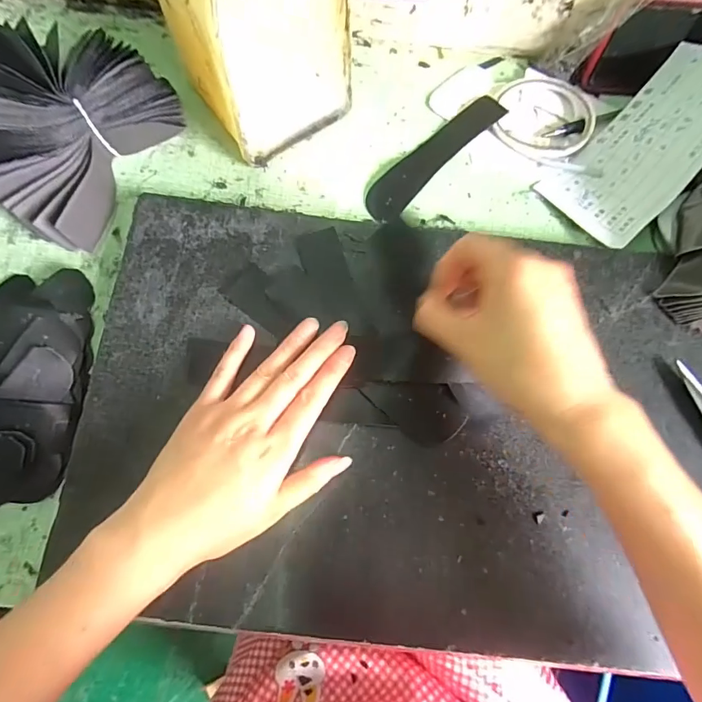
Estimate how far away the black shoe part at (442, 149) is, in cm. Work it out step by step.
Edges: (370, 216), (492, 98)
Physical size ≈ 15.4 cm
Size in the image = √((492 − 370)² + (216 − 98)²) = 170 px
Focal length ≈ 430 px
Depth = focal length × physical size ÷ size in the image = 430 × 15.4 ÷ 170 = 39.0 cm
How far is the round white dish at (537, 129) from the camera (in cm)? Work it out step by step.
Edges: (492, 126), (596, 126)
Physical size ≈ 9.6 cm
Size in the image = 596 − 492 = 104 px
Depth = focal length × physical size ÷ size in the image = 430 × 9.6 ÷ 104 = 39.7 cm
